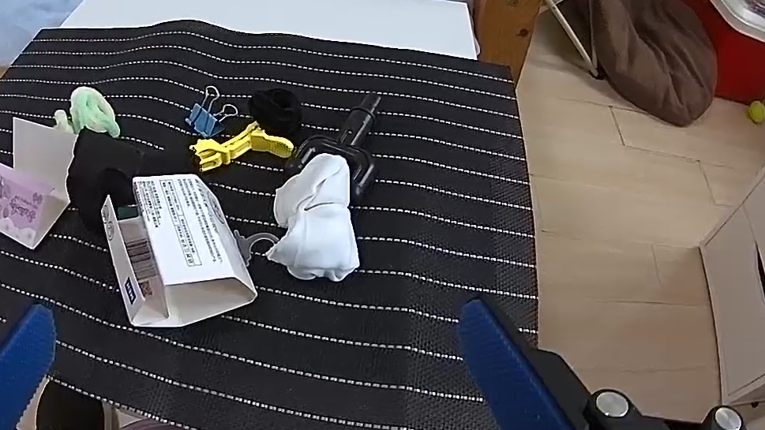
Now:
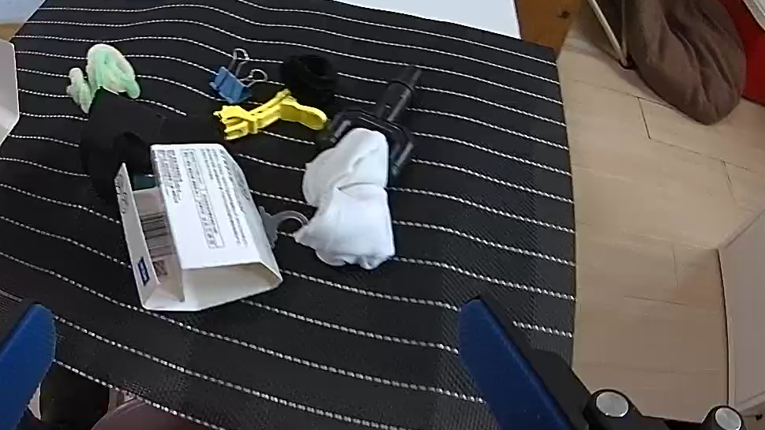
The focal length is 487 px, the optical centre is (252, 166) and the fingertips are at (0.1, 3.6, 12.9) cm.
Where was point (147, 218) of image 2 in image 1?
[132, 245]
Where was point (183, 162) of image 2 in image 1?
[162, 192]
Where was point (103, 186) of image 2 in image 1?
[90, 217]
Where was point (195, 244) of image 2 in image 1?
[175, 264]
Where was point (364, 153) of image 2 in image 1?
[326, 175]
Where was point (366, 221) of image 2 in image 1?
[331, 237]
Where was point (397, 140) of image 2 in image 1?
[359, 162]
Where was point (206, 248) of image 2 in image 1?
[185, 267]
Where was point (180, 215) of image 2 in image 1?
[161, 238]
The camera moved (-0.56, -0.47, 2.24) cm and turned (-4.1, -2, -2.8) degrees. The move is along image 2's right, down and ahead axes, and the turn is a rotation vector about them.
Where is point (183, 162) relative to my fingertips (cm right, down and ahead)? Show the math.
In image 1: (162, 192)
Lens distortion: small
Without the rotation = (162, 192) rotated by (4.1, 2, 2.8) degrees = (179, 153)
Disparity in y = 153 − 162 = -9 px, too small to triangulate
Depth by eye ≈ 21.6 cm
Right of the camera = (x − centre x) × depth ÷ focal length = (183 − 252) × 21.6 ÷ 487 = -3.1 cm
Down from the camera = (y − centre y) × depth ÷ focal length = (162 − 166) × 21.6 ÷ 487 = -0.2 cm
Offset = (right, down, depth) − fingertips = (-3.1, -0.2, 21.6) − (0.1, 3.6, 12.9) = (-3.2, -3.8, 8.7) cm
Is that point where the fingertips would close? no
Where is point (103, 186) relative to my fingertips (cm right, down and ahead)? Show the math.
In image 1: (90, 217)
Lens distortion: too large to triangulate
Depth by eye ≈ 24.4 cm
Right of the camera ≈ -7.7 cm
Down from the camera ≈ 1.0 cm
Offset = (right, down, depth) − fingertips = (-7.7, 1.0, 24.4) − (0.1, 3.6, 12.9) = (-7.8, -2.6, 11.5) cm
Is that point where the fingertips would close? no
